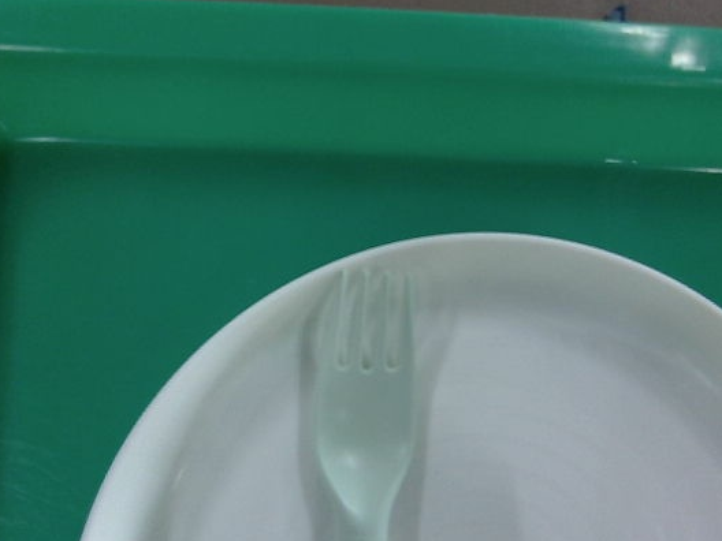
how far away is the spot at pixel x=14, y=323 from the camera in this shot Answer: about 16.5 centimeters
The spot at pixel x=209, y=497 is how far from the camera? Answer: about 15.1 centimeters
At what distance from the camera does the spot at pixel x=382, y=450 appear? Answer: about 15.2 centimeters
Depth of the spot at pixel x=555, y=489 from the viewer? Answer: about 15.6 centimeters
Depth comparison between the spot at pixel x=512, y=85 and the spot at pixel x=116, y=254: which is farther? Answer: the spot at pixel x=116, y=254
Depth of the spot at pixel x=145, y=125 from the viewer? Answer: about 16.4 centimeters
